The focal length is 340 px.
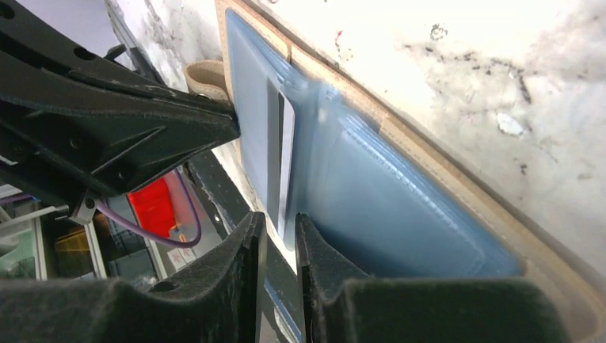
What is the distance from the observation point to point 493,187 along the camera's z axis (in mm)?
73

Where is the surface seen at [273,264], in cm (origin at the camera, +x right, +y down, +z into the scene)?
(-2.1, 6.5, 23.9)

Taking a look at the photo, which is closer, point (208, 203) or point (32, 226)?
point (208, 203)

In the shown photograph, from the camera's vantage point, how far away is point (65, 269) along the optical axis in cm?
223.8

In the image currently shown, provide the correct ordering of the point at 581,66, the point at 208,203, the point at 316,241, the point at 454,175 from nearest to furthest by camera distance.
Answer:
the point at 581,66 < the point at 454,175 < the point at 316,241 < the point at 208,203

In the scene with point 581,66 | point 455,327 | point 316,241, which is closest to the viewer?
point 455,327

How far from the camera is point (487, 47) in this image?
0.211ft

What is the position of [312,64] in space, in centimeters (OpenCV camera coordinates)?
(0.3, -3.4, 10.8)

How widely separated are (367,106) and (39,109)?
13.7 centimetres

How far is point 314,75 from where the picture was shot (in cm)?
10.9

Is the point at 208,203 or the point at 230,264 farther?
the point at 208,203

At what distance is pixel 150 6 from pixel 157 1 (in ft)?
0.116

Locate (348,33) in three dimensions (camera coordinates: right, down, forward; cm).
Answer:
(1.2, -3.8, 9.4)

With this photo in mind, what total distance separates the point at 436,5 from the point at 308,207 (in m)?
0.087

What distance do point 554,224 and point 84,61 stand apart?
18.9 cm

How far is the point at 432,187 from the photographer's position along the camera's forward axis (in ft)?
0.265

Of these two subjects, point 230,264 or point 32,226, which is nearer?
point 230,264

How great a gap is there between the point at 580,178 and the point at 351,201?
60mm

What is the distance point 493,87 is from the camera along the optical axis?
0.216ft

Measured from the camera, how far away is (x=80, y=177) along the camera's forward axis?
17.4 centimetres

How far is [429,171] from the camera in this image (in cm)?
8.1

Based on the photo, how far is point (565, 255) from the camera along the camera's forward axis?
6.5cm

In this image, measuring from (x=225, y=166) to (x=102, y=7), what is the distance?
1.675ft
